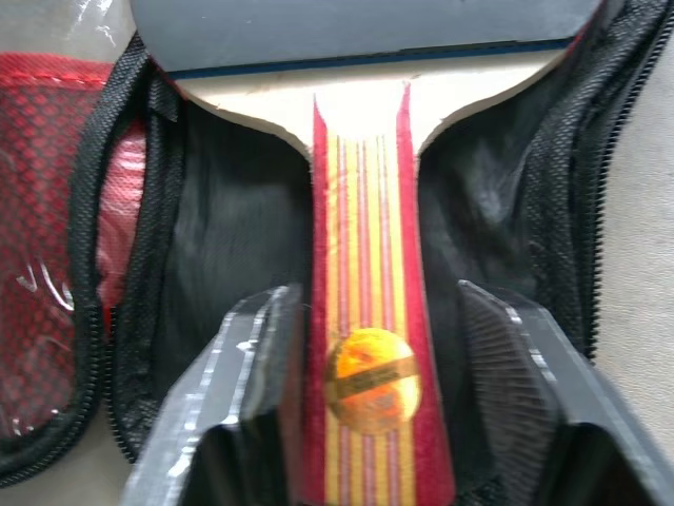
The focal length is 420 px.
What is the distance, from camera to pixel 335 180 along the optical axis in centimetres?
10.0

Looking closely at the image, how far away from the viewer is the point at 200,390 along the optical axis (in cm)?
6.4

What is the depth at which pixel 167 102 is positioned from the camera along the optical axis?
12.6 cm

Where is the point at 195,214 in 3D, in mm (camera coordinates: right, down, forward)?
(-39, -11, 119)

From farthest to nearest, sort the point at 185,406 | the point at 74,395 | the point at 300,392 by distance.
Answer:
1. the point at 74,395
2. the point at 300,392
3. the point at 185,406

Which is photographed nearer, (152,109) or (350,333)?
(350,333)

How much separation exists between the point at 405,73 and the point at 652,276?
77mm

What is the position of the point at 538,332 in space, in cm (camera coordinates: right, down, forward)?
(3.8, 1.4, 7.5)

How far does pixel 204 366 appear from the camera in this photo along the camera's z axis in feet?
0.225

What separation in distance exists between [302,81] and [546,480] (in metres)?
0.103

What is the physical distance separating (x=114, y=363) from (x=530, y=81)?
13.2 centimetres

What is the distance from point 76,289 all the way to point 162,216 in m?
0.030

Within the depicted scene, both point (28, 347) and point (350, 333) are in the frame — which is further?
point (28, 347)

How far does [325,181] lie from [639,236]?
7.4 centimetres

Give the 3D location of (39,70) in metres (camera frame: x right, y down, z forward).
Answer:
(-0.086, -0.054, 0.121)

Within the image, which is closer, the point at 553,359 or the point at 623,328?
the point at 553,359

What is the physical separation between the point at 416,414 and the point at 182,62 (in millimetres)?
108

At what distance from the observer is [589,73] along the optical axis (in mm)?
106

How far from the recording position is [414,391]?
84 mm

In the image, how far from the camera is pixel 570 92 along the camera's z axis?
10.7 centimetres

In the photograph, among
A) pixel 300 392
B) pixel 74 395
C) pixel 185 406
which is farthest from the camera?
pixel 74 395

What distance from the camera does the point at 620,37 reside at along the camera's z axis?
0.107 meters

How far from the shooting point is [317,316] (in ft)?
0.308
